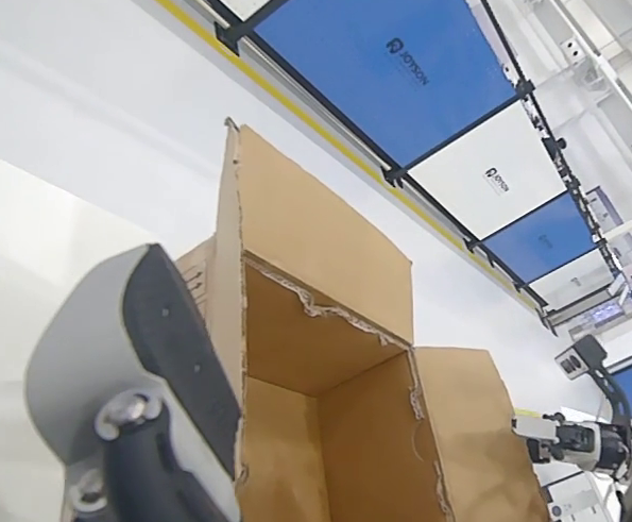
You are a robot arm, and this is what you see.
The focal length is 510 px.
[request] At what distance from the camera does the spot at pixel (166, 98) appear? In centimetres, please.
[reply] 191 cm
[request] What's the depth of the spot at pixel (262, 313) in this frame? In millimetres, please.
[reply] 513 mm
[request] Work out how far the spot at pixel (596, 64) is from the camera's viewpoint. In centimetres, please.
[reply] 607 cm
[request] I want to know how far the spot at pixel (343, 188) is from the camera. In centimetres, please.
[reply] 278 cm
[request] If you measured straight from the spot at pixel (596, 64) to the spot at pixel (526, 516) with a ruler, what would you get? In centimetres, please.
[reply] 712 cm
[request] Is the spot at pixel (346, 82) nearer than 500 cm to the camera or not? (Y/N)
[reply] Y
